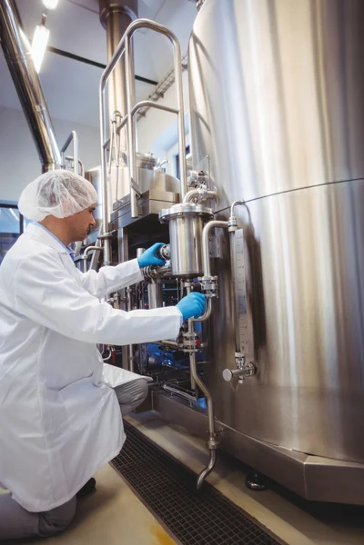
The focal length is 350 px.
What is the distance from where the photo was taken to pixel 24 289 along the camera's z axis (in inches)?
39.7

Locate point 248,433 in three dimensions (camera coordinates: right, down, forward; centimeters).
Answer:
(22, 52, 112)

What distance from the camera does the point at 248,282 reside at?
3.63 ft

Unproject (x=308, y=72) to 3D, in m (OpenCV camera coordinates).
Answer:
(0.36, -0.58, 1.00)

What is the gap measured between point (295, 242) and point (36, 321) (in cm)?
78

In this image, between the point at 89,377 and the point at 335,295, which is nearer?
the point at 335,295

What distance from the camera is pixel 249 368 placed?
1083mm

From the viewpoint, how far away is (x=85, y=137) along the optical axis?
16.3ft

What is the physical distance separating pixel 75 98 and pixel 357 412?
4746 mm

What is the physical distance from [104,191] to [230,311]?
3.86ft

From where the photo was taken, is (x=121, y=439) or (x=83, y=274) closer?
(x=121, y=439)

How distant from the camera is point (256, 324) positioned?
3.60 ft

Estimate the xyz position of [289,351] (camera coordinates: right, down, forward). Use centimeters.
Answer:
(31, 23, 102)

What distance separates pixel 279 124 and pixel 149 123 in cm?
386

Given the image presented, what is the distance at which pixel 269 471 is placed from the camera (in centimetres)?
102

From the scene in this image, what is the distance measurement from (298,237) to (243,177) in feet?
0.92

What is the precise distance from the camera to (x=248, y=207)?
112 centimetres

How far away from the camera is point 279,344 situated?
104 centimetres

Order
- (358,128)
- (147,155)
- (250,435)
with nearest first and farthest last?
1. (358,128)
2. (250,435)
3. (147,155)

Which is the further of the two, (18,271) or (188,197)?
(188,197)

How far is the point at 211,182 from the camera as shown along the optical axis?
1274 millimetres

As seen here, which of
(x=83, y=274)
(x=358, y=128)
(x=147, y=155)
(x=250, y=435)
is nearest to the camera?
(x=358, y=128)

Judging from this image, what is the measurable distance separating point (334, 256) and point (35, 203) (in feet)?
3.25
